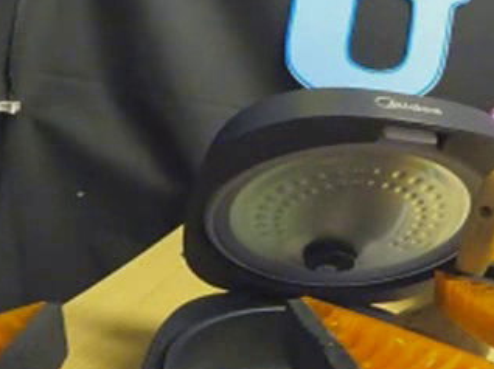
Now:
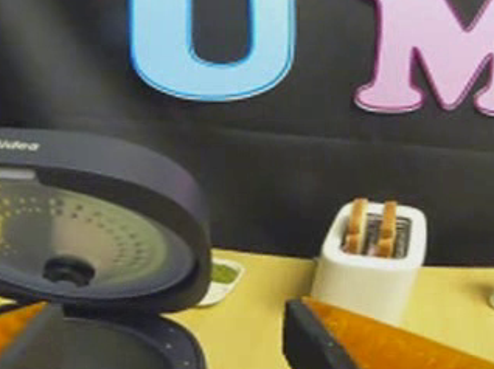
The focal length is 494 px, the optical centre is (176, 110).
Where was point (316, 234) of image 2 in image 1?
hidden
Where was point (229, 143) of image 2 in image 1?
hidden
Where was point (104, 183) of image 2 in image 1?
[489, 148]
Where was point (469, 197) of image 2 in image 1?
out of view
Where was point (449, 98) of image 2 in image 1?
out of view
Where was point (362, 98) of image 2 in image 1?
out of view
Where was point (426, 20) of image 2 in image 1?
out of view
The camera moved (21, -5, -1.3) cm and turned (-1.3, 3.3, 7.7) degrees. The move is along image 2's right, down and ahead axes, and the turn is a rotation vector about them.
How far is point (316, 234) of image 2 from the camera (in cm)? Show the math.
Match in image 1: hidden, so can't triangulate
Estimated depth ≈ 84.9 cm
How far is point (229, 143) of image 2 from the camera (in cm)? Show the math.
Match in image 1: hidden, so can't triangulate
Estimated depth ≈ 86.7 cm
